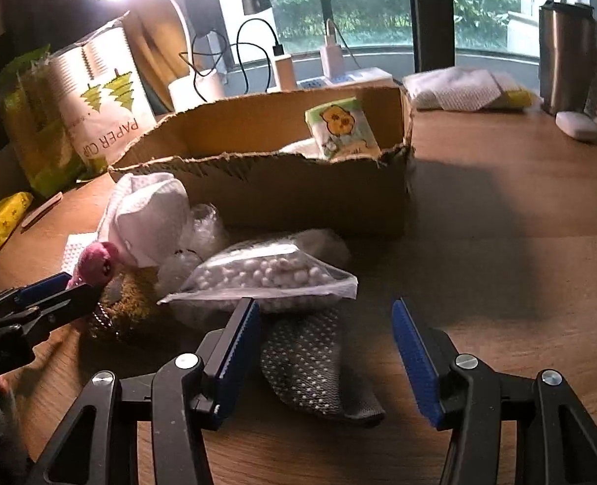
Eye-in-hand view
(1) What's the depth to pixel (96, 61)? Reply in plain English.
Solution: About 31.5 cm.
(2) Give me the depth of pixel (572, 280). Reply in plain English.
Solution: Pixel (572, 280) sits about 13.5 cm away.
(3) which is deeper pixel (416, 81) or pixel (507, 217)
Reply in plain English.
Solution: Pixel (416, 81), I'd say.
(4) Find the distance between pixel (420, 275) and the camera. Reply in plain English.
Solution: It's 17.5 cm away.
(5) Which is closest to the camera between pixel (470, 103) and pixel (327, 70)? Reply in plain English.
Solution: That's pixel (470, 103).
